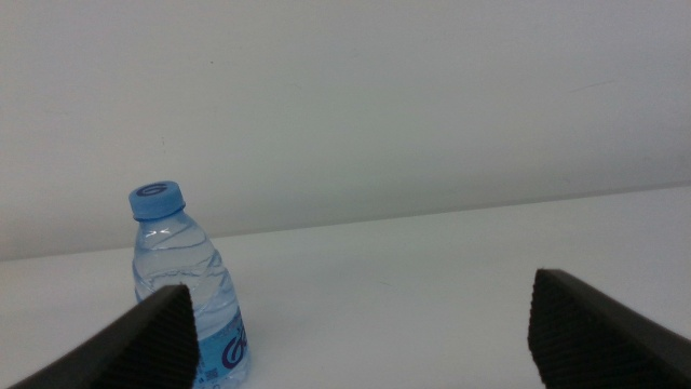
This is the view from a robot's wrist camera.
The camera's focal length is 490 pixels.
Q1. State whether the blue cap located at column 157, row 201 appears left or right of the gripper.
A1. left

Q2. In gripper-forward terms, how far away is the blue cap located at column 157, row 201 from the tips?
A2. 20.2 centimeters

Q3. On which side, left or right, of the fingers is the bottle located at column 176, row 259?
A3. left

